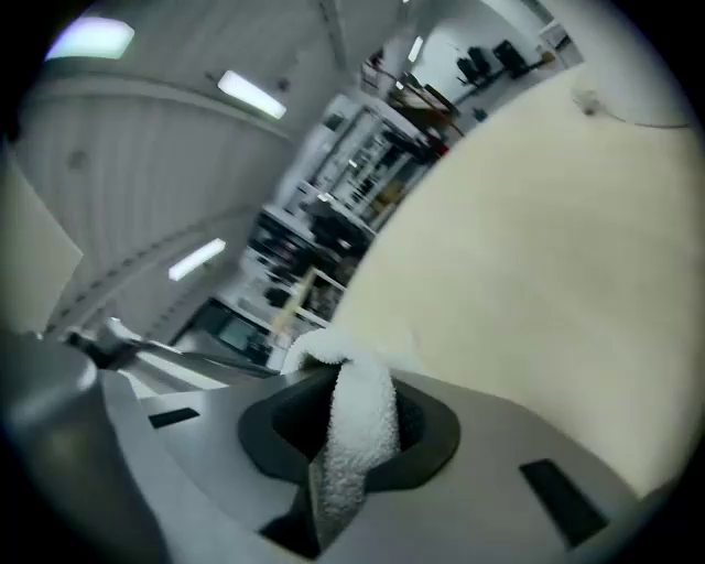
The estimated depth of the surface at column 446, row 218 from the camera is 27 cm.
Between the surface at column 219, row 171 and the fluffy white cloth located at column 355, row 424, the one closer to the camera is the fluffy white cloth located at column 355, row 424.
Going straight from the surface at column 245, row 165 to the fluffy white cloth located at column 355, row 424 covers 345 cm.
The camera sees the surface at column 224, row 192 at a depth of 217 cm.
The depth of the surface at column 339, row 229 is 258 cm.
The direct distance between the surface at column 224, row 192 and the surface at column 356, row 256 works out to 253 cm.
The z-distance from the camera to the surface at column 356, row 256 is 284 cm.
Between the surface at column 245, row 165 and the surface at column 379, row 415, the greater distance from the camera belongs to the surface at column 245, row 165.
